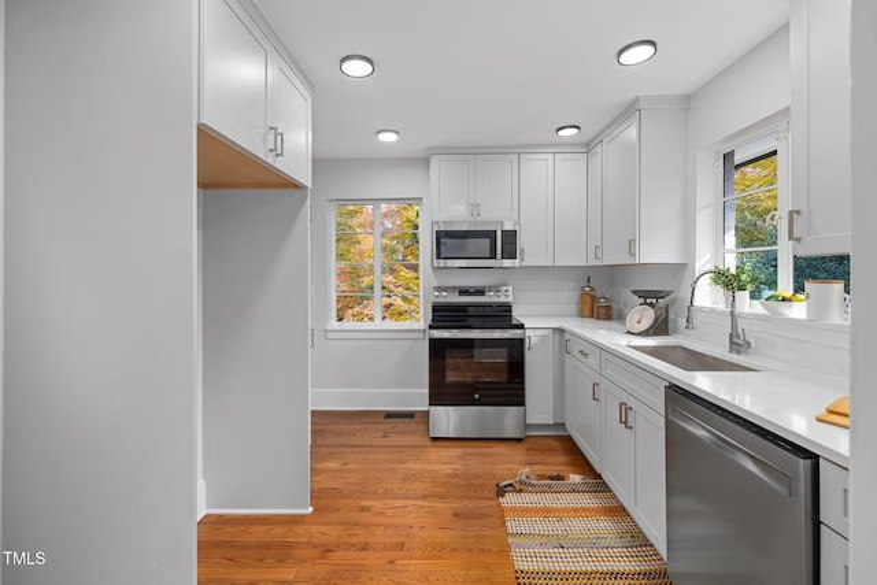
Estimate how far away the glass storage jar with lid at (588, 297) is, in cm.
384.4
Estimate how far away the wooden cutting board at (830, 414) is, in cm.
114.8
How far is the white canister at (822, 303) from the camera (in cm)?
167.2
